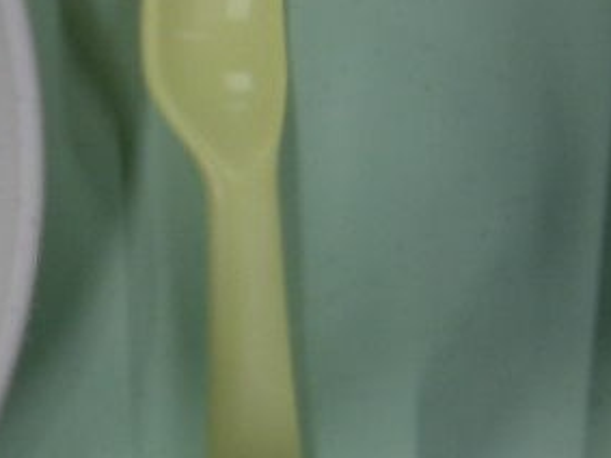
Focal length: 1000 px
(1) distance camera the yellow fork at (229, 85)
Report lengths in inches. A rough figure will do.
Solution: Approx. 6 in.
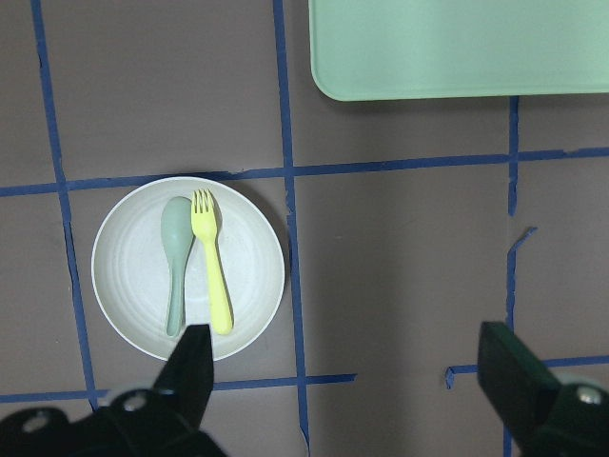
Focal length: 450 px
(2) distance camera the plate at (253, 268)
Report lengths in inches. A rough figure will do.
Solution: Approx. 19 in.
